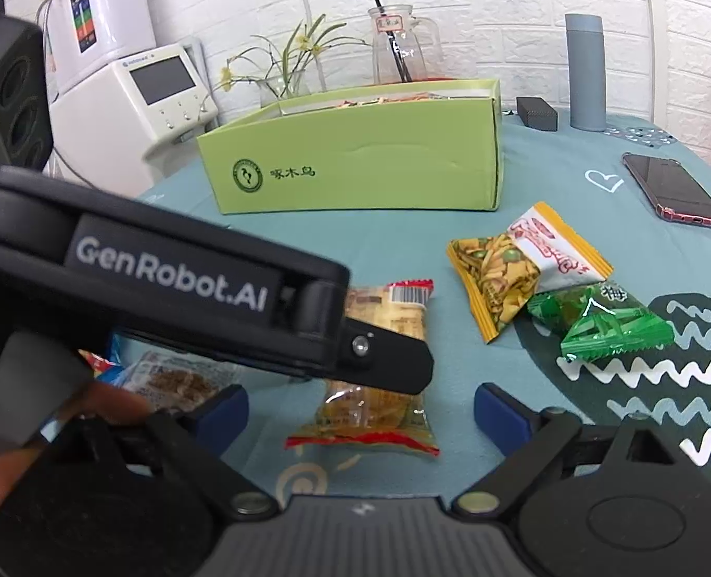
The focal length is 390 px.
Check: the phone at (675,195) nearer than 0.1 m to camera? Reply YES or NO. NO
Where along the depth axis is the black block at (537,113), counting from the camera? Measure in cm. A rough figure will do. 47 cm
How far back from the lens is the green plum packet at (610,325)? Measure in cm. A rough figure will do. 14 cm
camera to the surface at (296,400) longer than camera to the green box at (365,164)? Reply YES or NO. NO
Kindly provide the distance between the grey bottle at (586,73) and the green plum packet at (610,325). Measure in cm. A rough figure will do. 49 cm
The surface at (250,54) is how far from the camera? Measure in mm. 732 mm
